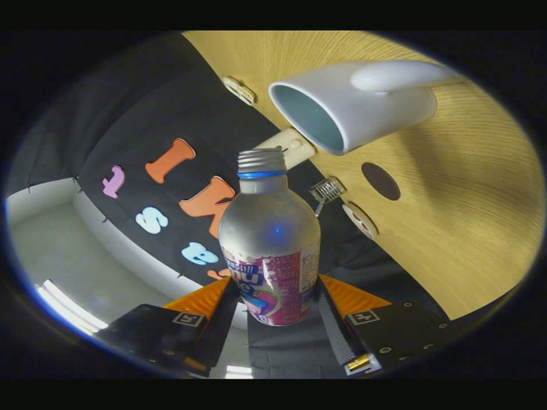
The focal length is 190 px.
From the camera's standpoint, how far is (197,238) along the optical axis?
0.99m

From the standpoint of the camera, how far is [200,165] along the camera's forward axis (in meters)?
0.84

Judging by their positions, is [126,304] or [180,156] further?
[126,304]

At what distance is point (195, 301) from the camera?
0.09 meters

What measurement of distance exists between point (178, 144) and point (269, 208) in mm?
888

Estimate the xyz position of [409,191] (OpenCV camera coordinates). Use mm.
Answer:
(187, -24, 206)

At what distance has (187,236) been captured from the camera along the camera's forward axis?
0.98 metres

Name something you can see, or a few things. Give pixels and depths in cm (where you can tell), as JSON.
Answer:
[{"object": "white ceramic cup", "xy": [356, 105], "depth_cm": 7.3}, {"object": "wooden counter", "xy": [470, 199]}]

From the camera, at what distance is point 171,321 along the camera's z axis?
0.06 meters

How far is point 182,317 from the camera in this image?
0.07 meters

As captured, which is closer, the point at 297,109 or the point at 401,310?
the point at 401,310

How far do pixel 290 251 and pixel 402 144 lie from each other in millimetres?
169

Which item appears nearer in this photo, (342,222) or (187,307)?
(187,307)

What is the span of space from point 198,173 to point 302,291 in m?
0.87

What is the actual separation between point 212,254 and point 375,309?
1.10 meters

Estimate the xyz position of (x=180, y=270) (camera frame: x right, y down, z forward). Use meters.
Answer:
(-0.630, 0.504, 1.086)

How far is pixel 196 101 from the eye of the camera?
69.4cm

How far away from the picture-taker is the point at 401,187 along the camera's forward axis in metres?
0.23
